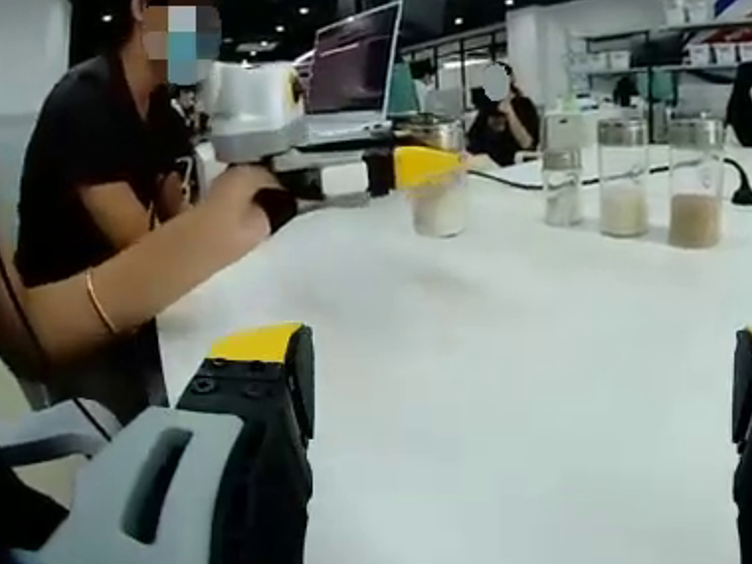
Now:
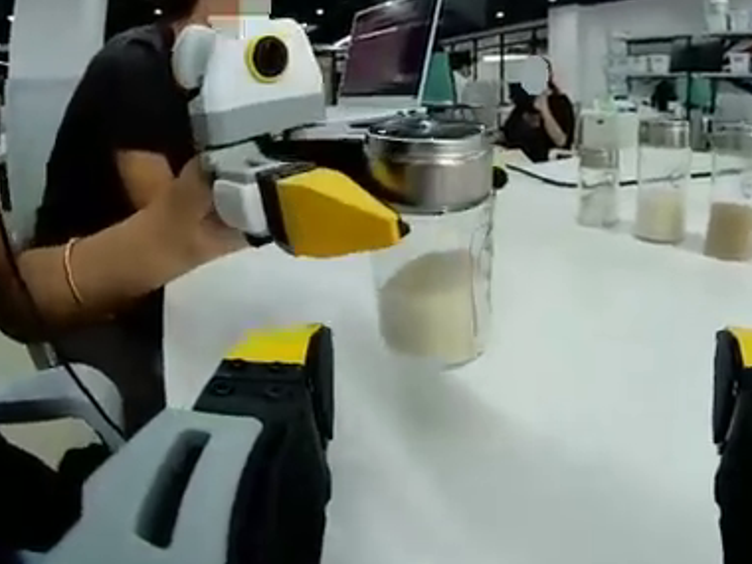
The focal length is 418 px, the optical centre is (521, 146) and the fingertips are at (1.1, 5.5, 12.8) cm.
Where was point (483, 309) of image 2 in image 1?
[458, 311]
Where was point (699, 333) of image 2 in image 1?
[671, 324]
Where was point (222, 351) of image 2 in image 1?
[205, 352]
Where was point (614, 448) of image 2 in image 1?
[595, 434]
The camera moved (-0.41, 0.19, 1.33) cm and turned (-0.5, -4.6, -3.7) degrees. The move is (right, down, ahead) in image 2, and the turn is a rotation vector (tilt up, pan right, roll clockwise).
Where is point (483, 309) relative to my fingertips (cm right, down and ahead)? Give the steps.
Same point in image 1: (458, 311)
Lens distortion: small
Without the rotation = (458, 311) rotated by (0.5, 4.6, 3.7) degrees = (482, 302)
Disparity in y = 302 - 309 = -7 px, too small to triangulate
Depth ≈ 14.0 cm
Right of the camera ≈ -1.3 cm
Down from the camera ≈ 5.8 cm
Offset = (right, down, depth) - fingertips = (-1.3, 5.8, 14.0) - (1.1, 5.5, 12.8) = (-2.4, 0.3, 1.2) cm
Between the fingers? maybe
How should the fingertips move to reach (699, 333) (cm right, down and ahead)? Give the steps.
Same point in image 1: (671, 324)
Lens distortion: too large to triangulate
Depth ≈ 22.7 cm
Right of the camera ≈ 11.2 cm
Down from the camera ≈ 11.8 cm
Offset = (right, down, depth) - fingertips = (11.2, 11.8, 22.7) - (1.1, 5.5, 12.8) = (10.1, 6.3, 9.9) cm
Between the fingers? no
